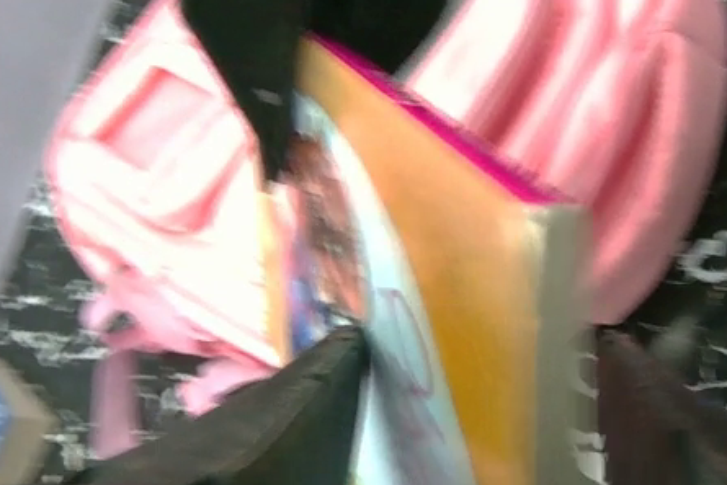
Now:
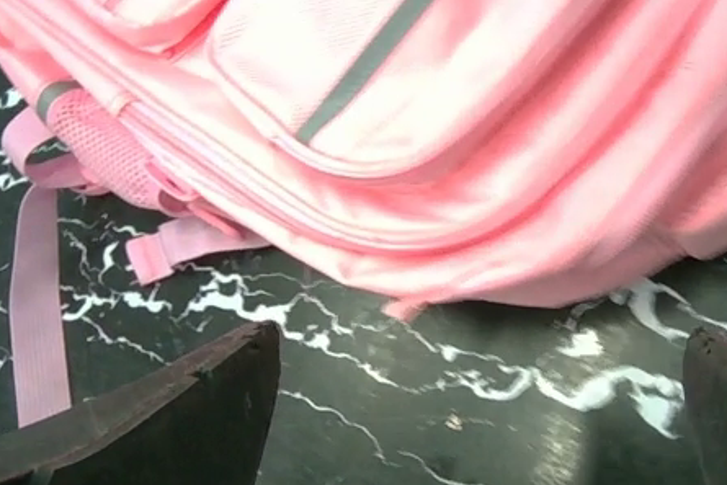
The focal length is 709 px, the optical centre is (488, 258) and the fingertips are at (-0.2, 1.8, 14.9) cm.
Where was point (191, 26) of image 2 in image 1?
[201, 206]
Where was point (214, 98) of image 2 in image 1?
[221, 258]
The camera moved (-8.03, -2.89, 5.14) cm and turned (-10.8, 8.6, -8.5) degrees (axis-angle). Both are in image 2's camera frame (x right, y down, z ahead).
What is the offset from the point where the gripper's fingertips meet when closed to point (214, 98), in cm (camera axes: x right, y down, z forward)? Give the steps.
Same point in image 1: (221, 258)
Lens distortion: small
Corrected for the turn = (221, 258) rotated by (10.8, -8.6, 8.5) degrees = (97, 66)
Parallax in x = 97 - 214 = -117 px
Pixels from centre = 97 - 488 = -391 px
Depth = (focal length * move right - pixels from centre * move ahead) / parallax = (709 * (-8.03) - (-391) * 5.14) / (-117) = (-5693.27 - (-2009.74)) / (-117) = -3683.53 / (-117) = 31.5 cm
Right of the camera = (x - centre x) * depth / focal length = (214 - 488) * 31.5 / 709 = -12.2 cm
Down from the camera = (y - centre y) * depth / focal length = (98 - 258) * 31.5 / 709 = -7.1 cm
Offset = (right, down, depth) - fingertips = (-12.2, -7.1, 31.5) - (-0.2, 1.8, 14.9) = (-12.0, -8.9, 16.6) cm
Would the fingertips close on that exact spot? no
